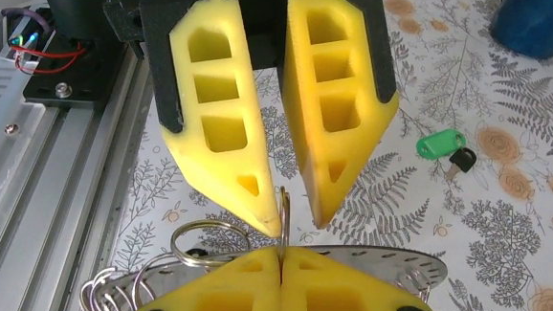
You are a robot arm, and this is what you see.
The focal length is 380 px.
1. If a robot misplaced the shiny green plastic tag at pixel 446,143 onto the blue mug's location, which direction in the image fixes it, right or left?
left
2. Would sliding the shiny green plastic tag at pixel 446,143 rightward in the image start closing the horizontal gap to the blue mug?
yes
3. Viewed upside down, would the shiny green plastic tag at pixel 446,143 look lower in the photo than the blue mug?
no
